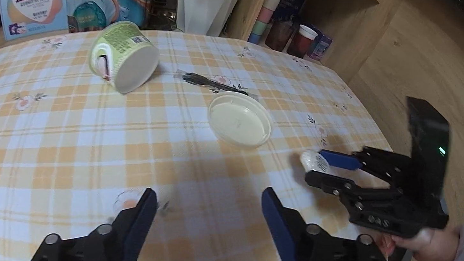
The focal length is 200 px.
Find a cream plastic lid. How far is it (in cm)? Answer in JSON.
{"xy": [240, 123], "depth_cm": 25.8}
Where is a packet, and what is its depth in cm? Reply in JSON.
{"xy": [310, 159], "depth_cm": 19.2}
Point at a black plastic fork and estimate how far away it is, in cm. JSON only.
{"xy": [209, 82], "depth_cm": 29.1}
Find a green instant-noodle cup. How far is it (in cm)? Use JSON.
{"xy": [123, 56], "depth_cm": 18.4}
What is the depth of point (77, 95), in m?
0.213
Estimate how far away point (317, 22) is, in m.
0.624
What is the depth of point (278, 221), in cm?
8.3
